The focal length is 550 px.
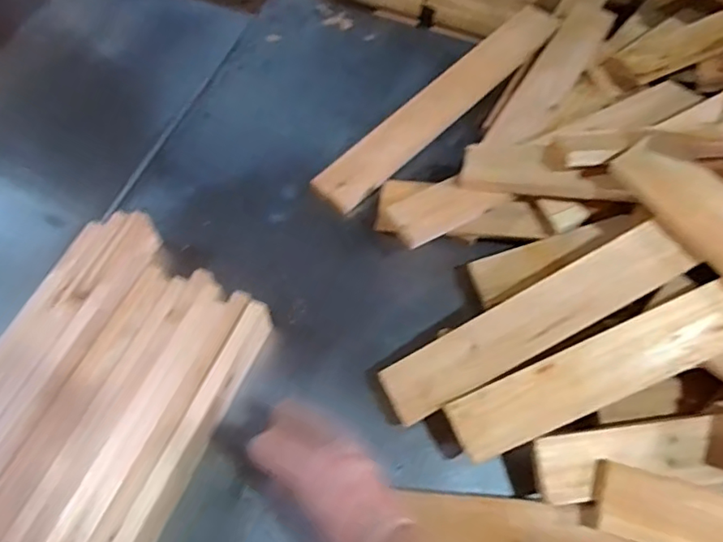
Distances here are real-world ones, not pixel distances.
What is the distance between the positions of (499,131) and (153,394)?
608 millimetres

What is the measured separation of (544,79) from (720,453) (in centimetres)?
58.9

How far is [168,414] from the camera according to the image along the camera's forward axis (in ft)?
1.91

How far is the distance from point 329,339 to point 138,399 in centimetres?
23.0

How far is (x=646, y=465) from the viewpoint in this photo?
585 millimetres

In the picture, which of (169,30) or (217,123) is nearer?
(217,123)

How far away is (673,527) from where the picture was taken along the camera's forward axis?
0.55m

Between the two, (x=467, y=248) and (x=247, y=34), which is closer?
(x=467, y=248)

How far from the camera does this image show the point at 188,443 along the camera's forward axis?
1.880 ft

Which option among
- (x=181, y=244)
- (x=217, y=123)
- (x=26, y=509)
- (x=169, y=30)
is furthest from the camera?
(x=169, y=30)

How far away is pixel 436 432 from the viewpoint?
2.183 ft

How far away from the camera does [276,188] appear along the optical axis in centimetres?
81.5

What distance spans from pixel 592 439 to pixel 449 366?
0.550 feet

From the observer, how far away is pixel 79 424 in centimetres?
57.3

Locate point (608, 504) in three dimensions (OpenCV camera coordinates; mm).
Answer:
(250, 236, 559)

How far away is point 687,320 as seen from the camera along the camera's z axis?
1.925 feet

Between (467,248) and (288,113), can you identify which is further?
(288,113)

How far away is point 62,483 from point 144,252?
26.8 centimetres

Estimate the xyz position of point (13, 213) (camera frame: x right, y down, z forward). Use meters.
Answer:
(-0.492, -0.081, 0.783)

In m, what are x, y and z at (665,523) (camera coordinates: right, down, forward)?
(0.304, 0.253, 0.553)

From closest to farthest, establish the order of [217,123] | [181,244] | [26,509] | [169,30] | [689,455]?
[26,509] < [689,455] < [181,244] < [217,123] < [169,30]

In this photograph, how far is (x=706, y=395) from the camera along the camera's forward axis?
640 mm

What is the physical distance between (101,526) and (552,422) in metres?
0.46
